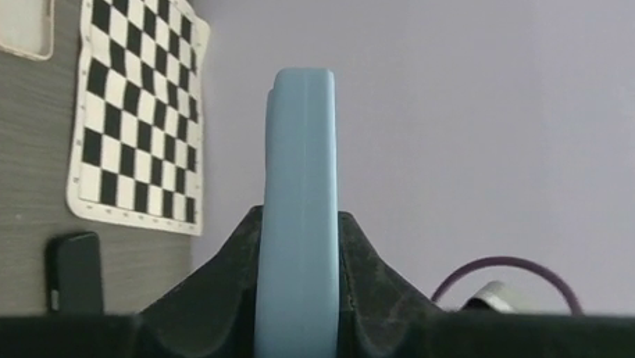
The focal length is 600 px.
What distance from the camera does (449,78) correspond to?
2.811 feet

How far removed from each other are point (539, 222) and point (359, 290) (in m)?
0.787

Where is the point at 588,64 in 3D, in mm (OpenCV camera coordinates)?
(373, -158, 822)

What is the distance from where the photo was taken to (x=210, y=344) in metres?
0.065

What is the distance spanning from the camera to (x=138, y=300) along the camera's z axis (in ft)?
2.328

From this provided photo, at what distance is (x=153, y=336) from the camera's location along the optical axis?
4.2 cm

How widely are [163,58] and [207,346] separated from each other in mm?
775

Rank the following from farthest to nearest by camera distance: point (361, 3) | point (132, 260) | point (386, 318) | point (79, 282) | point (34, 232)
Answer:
1. point (361, 3)
2. point (132, 260)
3. point (79, 282)
4. point (34, 232)
5. point (386, 318)

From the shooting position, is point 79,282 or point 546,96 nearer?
point 79,282

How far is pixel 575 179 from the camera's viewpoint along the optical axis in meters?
0.814

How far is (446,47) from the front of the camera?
0.862 m

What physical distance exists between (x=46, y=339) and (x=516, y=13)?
899 millimetres

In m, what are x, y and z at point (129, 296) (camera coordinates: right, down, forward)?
(-0.215, 0.134, 0.690)

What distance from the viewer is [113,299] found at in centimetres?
65.3

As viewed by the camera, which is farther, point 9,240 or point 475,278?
point 475,278

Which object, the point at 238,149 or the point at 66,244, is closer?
the point at 66,244

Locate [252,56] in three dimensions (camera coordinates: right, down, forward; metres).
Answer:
(-0.101, -0.191, 0.919)

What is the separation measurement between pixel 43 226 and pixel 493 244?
57.0 centimetres

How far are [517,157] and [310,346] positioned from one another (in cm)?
79.9

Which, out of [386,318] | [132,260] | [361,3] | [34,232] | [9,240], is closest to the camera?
[386,318]

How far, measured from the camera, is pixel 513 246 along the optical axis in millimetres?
824

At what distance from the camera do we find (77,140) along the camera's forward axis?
0.592m

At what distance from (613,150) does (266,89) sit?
1.631ft
